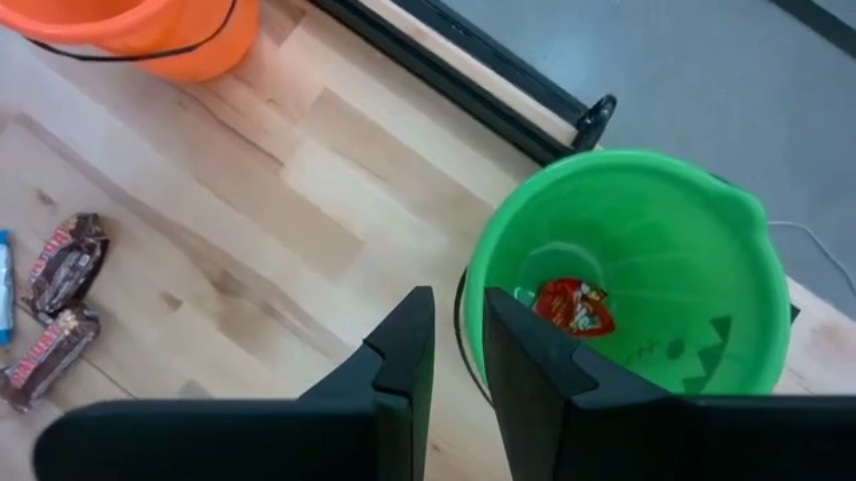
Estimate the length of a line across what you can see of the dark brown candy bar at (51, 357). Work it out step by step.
True size ≈ 3.0 cm
Edges: (36, 343), (64, 370)
Size in pixels = sqrt((64 - 36)^2 + (370 - 343)^2) = 39 px
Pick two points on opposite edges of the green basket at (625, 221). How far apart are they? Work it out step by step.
True size ≈ 16.1 cm
Edges: (473, 259), (785, 281)
Size in pixels = sqrt((785 - 473)^2 + (281 - 259)^2) = 313 px
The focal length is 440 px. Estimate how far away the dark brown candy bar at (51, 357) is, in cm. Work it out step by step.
Distance from the camera = focal length * true size / size in pixels = 440 * 3.0 / 39 = 33.8 cm
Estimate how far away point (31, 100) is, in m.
0.38
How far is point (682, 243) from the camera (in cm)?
27.5
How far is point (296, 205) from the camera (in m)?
0.37
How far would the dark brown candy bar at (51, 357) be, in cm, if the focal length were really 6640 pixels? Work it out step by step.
Distance from the camera = focal length * true size / size in pixels = 6640 * 3.0 / 39 = 510.8 cm
